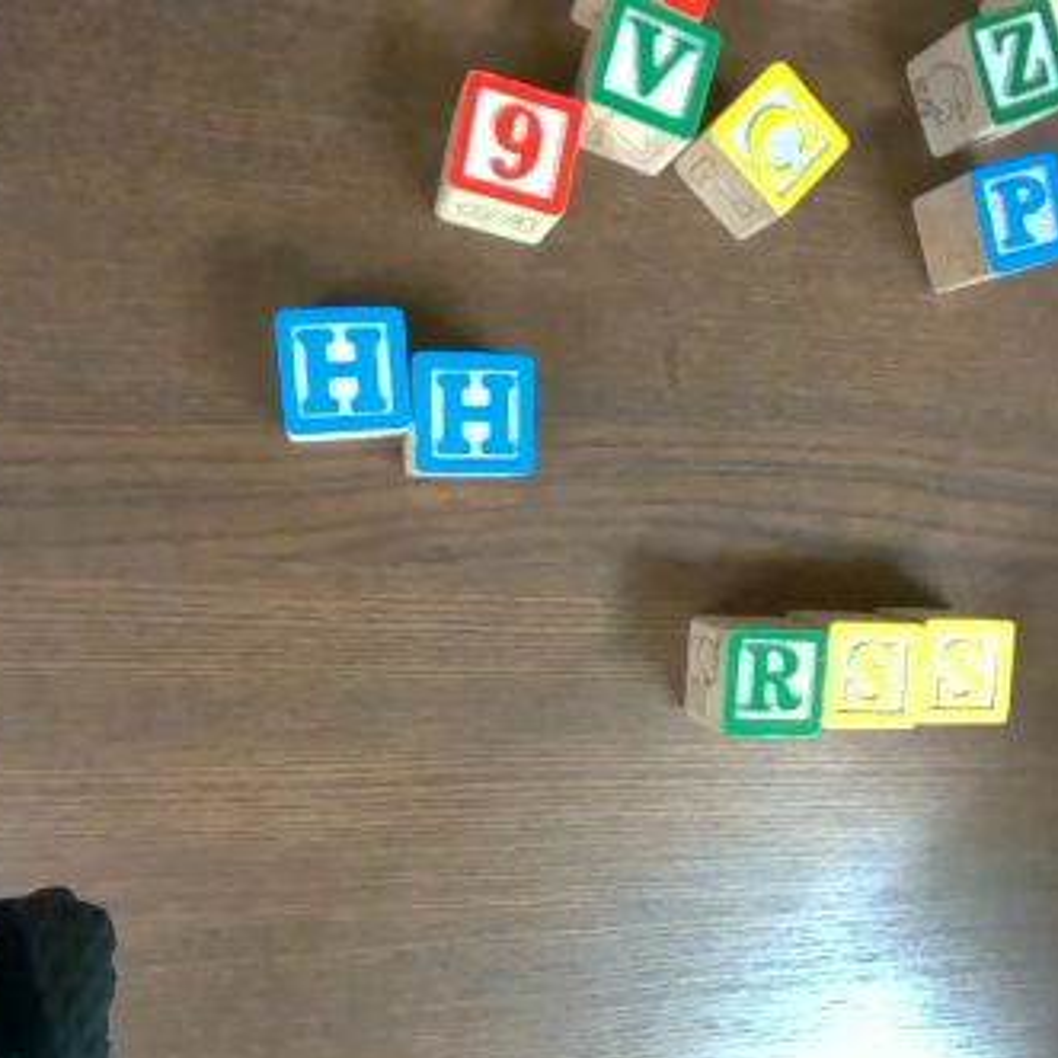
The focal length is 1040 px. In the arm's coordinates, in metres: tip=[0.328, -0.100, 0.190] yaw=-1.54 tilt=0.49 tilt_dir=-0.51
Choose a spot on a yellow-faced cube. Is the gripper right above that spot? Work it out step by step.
Yellow-faced cube: at (960, 682)
Where the gripper would land: (419, 667)
Offset right in the image ~ 0.155 m
Offset up in the image ~ -0.004 m
Image right, in the arm's axes = (cos(yaw), sin(yaw)) = (cos(-1.54), sin(-1.54)) = (0.031, -1.000)
Image up, in the arm's axes = (-sin(yaw), cos(yaw)) = (1.000, 0.031)
Move = offset right * image right + offset up * image up = 0.155 * (0.031, -1.000) + (-0.004) * (1.000, 0.031) = (0.001, -0.155) m
New position = tip + move = (0.328, -0.100) + (0.001, -0.155) = (0.329, -0.255) m
Length of the move = sqrt(0.001**2 + (-0.155)**2) = 0.155 m
Lined up (within 0.02 m)? 0.155 >= 0.02, so no
